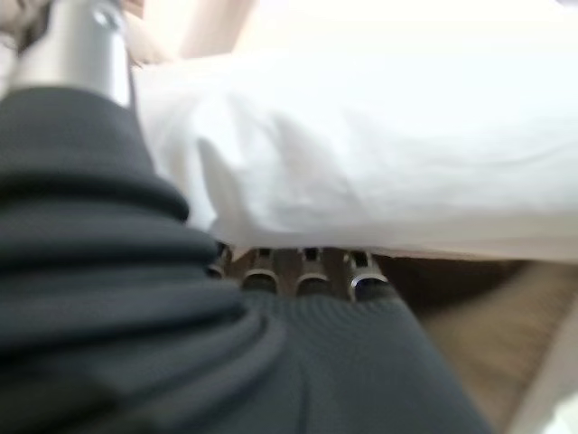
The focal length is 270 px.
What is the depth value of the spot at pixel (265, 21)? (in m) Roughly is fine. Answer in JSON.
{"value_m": 2.4}
